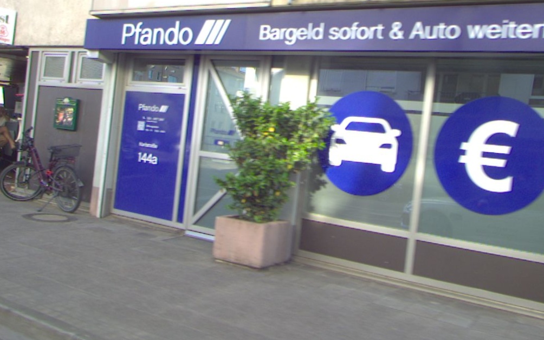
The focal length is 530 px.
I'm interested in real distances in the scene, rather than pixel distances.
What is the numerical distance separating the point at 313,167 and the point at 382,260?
4.89ft

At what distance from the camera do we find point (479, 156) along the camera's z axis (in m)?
5.67

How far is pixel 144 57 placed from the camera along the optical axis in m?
8.04

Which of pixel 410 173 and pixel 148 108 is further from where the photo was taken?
pixel 148 108

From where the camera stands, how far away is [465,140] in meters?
5.74

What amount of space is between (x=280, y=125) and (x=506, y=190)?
2530 millimetres

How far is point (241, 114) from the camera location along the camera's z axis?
6075 mm

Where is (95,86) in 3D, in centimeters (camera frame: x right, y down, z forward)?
(-284, -130, 857)

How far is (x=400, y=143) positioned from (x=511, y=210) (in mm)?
1339

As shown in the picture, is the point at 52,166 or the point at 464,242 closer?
the point at 464,242

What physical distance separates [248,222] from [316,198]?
39.2 inches

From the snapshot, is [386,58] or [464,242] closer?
[464,242]

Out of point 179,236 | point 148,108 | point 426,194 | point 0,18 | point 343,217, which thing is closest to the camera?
point 426,194

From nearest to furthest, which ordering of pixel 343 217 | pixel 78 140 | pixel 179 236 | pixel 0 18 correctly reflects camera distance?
pixel 343 217 → pixel 179 236 → pixel 78 140 → pixel 0 18

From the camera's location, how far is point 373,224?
20.6 ft

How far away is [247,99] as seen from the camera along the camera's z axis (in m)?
6.43

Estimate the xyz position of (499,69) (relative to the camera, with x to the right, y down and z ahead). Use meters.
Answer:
(2.66, -1.13, 6.27)

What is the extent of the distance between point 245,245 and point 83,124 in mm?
4237

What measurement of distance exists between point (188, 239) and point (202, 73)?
2.23 m

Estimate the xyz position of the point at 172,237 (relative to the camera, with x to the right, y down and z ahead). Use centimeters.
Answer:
(-137, 90, 737)

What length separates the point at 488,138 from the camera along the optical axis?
222 inches

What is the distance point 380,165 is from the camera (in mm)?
6192

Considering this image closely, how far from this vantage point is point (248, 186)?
601cm
